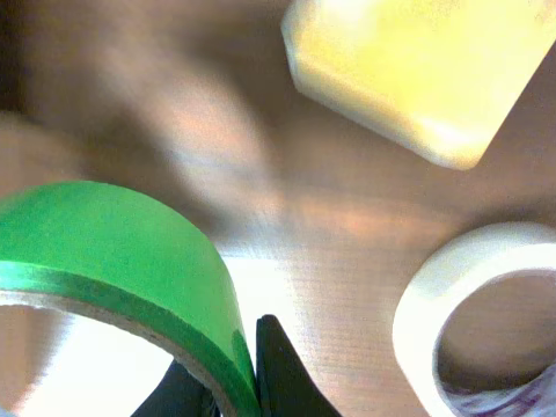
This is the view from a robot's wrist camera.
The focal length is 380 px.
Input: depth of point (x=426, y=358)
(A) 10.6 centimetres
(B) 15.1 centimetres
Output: B
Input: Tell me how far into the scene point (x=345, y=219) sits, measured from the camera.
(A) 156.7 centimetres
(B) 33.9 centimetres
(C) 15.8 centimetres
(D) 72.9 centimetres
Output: C
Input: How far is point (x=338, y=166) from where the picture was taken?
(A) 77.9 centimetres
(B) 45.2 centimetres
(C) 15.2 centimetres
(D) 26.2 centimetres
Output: C
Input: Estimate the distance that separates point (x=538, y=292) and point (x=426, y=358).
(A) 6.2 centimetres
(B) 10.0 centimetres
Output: A
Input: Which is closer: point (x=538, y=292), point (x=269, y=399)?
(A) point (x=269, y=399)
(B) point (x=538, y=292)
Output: A
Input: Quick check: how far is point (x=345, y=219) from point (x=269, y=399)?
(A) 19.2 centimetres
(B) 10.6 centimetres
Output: B
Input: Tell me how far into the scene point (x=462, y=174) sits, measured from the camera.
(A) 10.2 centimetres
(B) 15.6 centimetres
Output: B
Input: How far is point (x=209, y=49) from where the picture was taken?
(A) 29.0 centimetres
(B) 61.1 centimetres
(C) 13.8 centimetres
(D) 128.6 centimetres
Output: C
